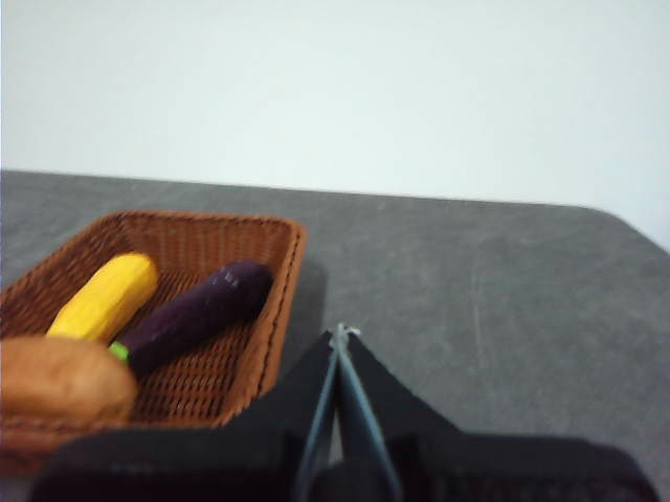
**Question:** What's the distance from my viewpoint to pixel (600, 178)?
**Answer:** 74.7 cm.

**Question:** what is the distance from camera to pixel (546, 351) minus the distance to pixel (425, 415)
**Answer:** 31.8 cm.

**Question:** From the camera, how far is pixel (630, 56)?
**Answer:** 67.3 cm.

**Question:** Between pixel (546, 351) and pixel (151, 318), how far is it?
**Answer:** 31.8 cm.

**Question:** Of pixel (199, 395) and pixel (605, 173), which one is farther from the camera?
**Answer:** Pixel (605, 173).

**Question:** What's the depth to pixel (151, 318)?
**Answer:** 33.3 cm.

